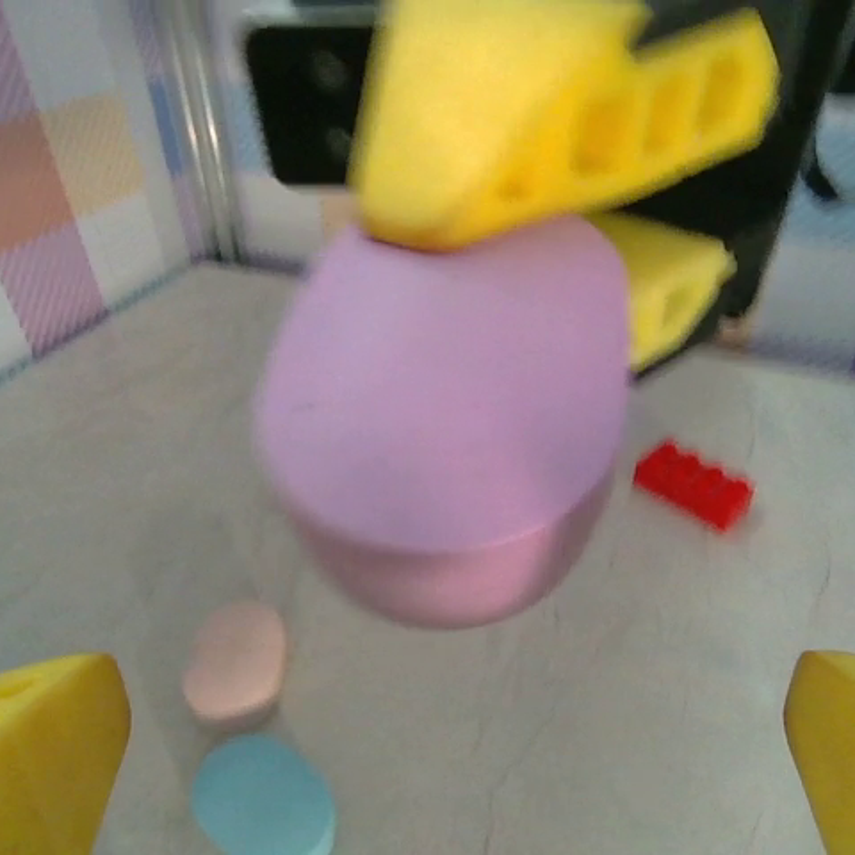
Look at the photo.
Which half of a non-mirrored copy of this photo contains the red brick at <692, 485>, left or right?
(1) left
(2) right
2
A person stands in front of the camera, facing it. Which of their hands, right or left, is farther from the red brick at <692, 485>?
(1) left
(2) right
2
